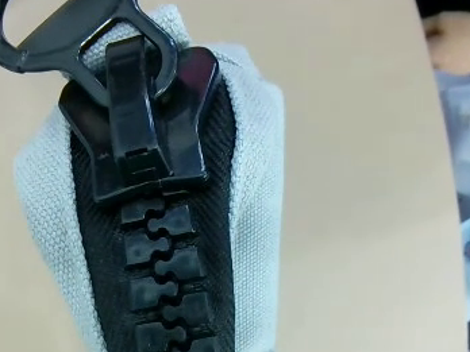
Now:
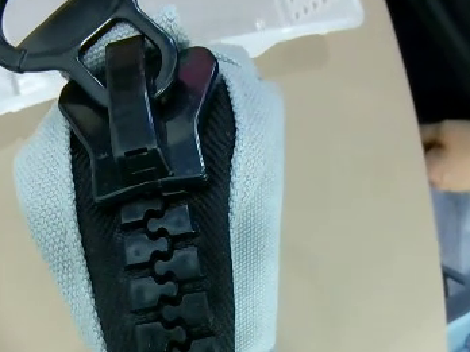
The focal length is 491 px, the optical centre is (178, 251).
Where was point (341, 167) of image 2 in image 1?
[353, 13]
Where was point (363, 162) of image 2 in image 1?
[371, 11]
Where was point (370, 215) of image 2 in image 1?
[380, 53]
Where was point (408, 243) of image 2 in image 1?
[413, 81]
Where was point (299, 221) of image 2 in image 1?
[322, 52]
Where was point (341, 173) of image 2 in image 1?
[353, 17]
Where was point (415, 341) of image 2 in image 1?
[427, 170]
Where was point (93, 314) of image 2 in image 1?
on the gripper
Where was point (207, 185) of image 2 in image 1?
on the gripper
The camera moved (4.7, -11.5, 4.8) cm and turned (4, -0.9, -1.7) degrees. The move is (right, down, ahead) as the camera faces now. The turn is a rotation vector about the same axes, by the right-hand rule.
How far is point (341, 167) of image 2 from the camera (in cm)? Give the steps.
Same point in image 1: (353, 13)
Lens distortion: too large to triangulate
Depth: about 33.4 cm
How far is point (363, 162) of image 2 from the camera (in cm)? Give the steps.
Same point in image 1: (371, 11)
Lens distortion: too large to triangulate
Depth: about 33.6 cm
